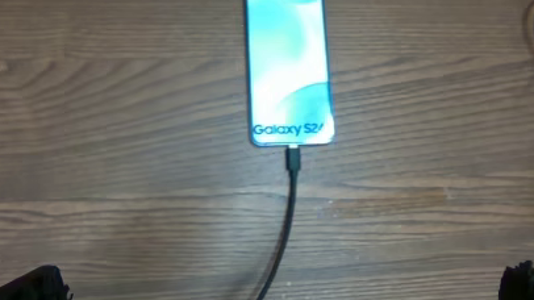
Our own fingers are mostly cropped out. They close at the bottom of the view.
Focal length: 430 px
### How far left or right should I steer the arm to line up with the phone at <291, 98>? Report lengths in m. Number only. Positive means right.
0.014

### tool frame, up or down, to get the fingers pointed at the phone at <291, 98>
down

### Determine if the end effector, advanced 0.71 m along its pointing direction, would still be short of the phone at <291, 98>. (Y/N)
N

